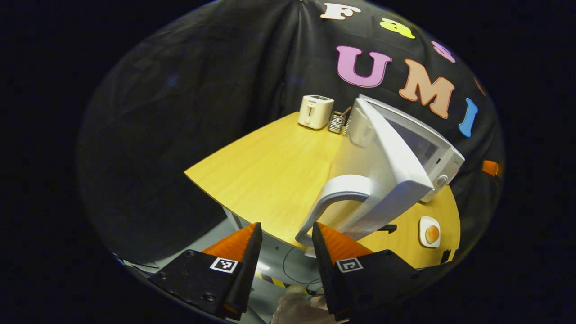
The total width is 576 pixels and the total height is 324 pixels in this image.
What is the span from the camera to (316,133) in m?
0.613

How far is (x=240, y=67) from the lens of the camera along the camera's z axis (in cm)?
47.8

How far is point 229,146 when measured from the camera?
1.438 feet

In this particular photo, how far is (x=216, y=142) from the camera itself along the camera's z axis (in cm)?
61.0

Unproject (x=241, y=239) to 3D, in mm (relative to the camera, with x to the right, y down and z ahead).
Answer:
(-39, 73, 104)

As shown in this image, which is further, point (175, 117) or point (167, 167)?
point (167, 167)

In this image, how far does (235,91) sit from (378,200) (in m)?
0.684

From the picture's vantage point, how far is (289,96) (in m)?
0.808

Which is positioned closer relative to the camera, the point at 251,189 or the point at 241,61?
the point at 251,189

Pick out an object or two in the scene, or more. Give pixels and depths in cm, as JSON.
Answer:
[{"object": "toaster", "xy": [315, 111], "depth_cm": 57.9}]

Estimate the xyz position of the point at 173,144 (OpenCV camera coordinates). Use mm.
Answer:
(-439, -92, 421)

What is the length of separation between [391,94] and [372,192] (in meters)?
0.788

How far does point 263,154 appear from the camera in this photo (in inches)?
16.94

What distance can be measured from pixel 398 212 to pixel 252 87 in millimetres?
756

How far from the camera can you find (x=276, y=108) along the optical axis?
2.857 ft

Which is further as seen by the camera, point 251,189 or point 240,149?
point 240,149

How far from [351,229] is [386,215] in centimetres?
3.9

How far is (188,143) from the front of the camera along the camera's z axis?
0.484m
